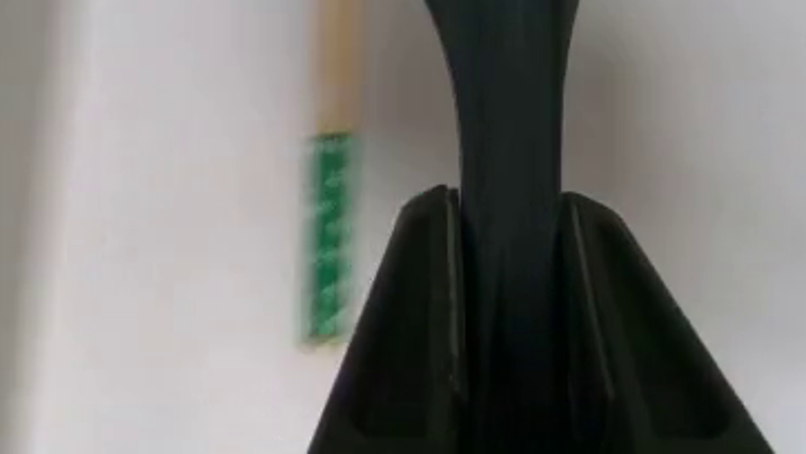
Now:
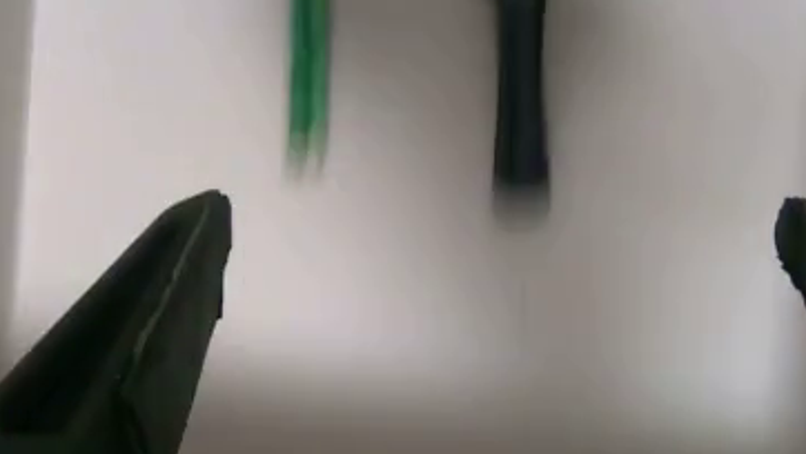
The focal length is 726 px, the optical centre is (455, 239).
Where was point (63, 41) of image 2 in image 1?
[83, 203]
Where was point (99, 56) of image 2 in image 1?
[118, 219]
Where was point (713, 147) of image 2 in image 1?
[785, 329]
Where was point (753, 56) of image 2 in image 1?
out of view
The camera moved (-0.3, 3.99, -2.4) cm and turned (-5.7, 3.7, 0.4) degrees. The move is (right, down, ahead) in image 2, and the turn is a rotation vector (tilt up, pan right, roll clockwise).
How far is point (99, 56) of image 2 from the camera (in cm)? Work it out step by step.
Match in image 1: (118, 219)
Lens distortion: small
Corrected for the turn = (118, 219) rotated by (5.7, -3.7, -0.4) degrees = (56, 147)
Parallax in y = 147 − 56 = 91 px
Pixels from centre = 147 − 239 = -92 px
Depth = (focal length × move down − pixels from centre × move ahead) ÷ parallax = (726 × 3.99 − (-92) × (-2.4)) ÷ 91 = (2896.74 − 220.8) ÷ 91 = 2675.94 ÷ 91 = 29.4 cm
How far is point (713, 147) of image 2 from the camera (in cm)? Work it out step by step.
Match in image 1: (785, 329)
Lens distortion: small
Corrected for the turn = (785, 329) rotated by (5.7, -3.7, -0.4) degrees = (728, 253)
Parallax in y = 253 − 147 = 106 px
Pixels from centre = 253 − 239 = 14 px
Depth = (focal length × move down − pixels from centre × move ahead) ÷ parallax = (726 × 3.99 − 14 × (-2.4)) ÷ 106 = (2896.74 − (-33.6)) ÷ 106 = 2930.34 ÷ 106 = 27.6 cm
